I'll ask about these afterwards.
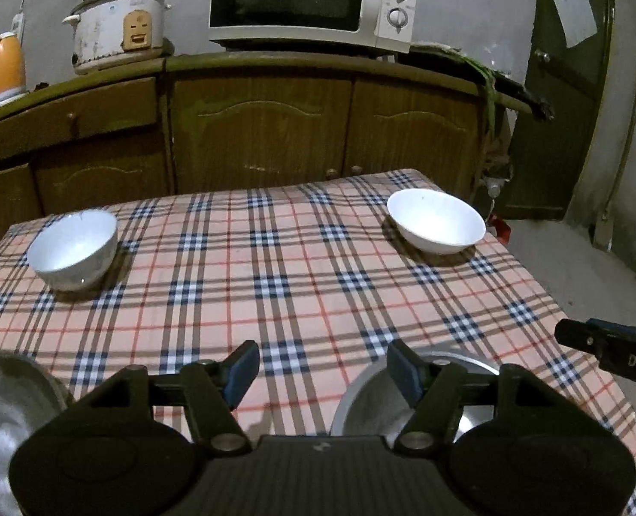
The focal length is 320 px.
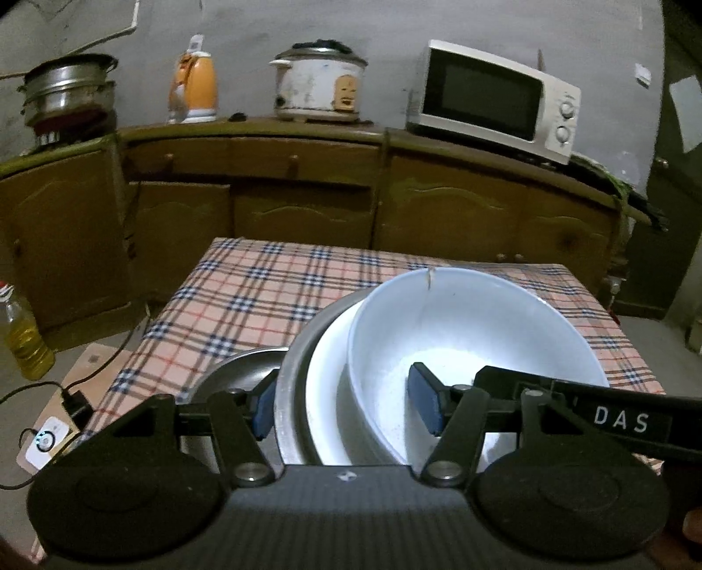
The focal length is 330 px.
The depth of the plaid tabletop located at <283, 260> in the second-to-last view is 402 mm.
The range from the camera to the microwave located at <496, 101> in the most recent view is 676 mm.
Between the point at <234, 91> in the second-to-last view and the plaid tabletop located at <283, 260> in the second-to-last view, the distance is 385 mm.
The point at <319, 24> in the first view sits 559 mm from the camera.
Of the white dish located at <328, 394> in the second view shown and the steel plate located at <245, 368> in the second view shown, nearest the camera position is the white dish.
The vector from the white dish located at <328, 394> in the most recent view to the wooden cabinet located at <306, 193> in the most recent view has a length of 737 mm.
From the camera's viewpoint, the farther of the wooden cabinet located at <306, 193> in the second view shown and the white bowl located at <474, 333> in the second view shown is the wooden cabinet.
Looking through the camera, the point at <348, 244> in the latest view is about 852 mm away.
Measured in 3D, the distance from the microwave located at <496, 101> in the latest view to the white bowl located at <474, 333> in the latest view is 793 mm.
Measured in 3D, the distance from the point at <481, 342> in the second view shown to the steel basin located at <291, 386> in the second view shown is 113 mm.
